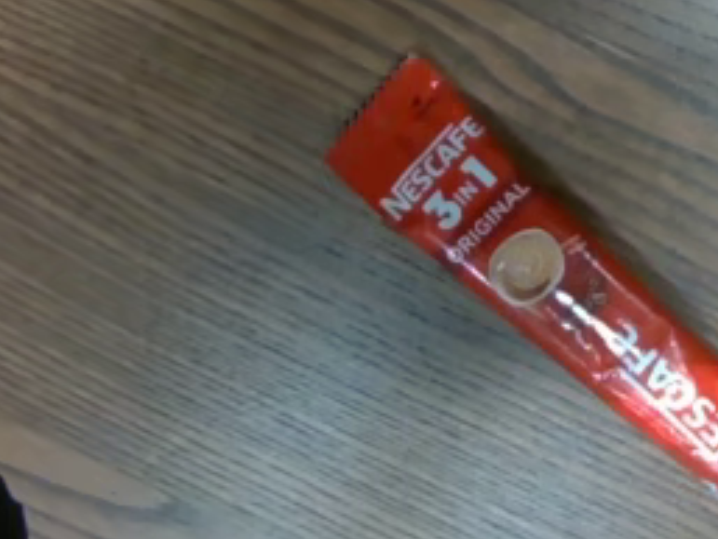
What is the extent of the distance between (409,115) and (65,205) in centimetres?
9.4

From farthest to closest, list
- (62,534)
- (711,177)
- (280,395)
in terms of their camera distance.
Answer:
(62,534) > (280,395) > (711,177)

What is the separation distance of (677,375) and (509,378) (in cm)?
4.3

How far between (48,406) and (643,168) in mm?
173

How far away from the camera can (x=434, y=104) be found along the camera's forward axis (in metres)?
0.206

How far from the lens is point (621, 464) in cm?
23.2

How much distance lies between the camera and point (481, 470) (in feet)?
0.793

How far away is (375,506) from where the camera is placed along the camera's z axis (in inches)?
9.98

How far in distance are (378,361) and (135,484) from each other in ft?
0.268

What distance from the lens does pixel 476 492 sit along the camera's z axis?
245 mm

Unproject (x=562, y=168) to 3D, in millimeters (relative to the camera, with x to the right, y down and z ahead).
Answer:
(48, -24, 208)

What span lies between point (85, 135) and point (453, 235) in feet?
0.315

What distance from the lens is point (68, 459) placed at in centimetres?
27.1

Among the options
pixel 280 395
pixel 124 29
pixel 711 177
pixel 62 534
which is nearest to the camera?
pixel 711 177

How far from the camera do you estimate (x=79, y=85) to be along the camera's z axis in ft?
0.756

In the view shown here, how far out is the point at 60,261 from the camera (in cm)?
24.9

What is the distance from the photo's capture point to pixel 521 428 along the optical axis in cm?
23.5

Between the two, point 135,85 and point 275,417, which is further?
point 275,417

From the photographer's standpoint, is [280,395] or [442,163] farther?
[280,395]

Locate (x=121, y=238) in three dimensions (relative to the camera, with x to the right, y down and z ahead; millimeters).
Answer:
(-59, -8, 243)

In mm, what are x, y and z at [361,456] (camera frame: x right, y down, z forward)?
(2, 50, 249)

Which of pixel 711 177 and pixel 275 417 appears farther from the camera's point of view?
pixel 275 417

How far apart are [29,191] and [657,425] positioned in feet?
0.550
